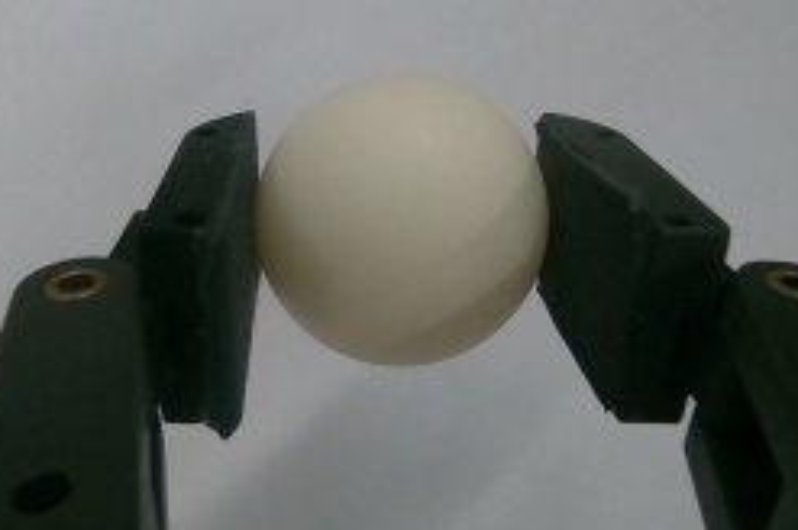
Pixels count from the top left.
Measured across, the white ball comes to 4.4 cm.
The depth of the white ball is 9.6 cm.
